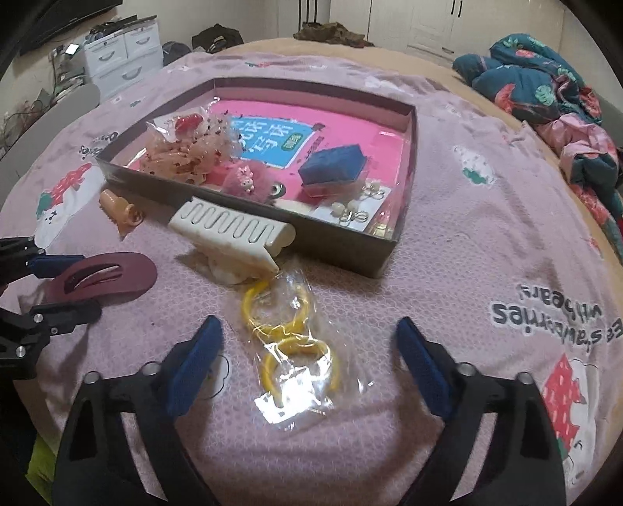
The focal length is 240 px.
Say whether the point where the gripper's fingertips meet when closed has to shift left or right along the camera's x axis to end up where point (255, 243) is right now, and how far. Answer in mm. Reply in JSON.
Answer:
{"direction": "left", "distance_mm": 28}

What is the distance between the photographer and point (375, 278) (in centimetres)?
14.1

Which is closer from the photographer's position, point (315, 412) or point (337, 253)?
point (315, 412)

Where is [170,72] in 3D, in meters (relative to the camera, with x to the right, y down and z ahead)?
(-0.401, -0.529, 0.446)

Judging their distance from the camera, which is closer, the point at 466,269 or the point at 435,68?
the point at 466,269

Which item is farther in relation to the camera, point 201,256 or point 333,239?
point 201,256

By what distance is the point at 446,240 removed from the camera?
0.157 metres

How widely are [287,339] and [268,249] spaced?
0.045 metres

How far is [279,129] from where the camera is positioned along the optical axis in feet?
0.765

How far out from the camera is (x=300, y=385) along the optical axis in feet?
0.340

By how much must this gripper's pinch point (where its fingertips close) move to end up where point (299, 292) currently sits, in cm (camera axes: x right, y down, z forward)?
(-0.7, -1.6, 0.4)

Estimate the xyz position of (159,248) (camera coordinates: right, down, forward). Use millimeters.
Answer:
(-109, -6, 150)

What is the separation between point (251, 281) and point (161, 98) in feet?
1.435

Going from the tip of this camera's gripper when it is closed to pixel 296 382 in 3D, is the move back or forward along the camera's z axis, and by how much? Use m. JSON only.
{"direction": "back", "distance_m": 0.025}

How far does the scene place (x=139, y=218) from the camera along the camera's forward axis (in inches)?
6.42

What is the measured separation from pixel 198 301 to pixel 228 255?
0.118 ft

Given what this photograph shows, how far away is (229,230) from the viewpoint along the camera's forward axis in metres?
0.123

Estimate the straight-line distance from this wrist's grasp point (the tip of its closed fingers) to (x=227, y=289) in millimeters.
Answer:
54

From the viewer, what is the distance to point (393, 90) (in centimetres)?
33.7

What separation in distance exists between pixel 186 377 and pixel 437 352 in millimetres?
95

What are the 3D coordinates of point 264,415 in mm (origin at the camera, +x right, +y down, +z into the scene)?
(-21, 77, 95)

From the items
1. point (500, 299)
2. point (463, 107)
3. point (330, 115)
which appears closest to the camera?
point (500, 299)

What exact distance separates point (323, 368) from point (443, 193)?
17.5 cm

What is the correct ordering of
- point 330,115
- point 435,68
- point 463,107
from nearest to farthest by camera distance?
point 330,115, point 463,107, point 435,68

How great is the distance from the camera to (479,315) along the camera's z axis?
0.409 ft

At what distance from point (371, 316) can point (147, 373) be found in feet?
0.369

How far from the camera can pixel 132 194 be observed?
0.587 feet
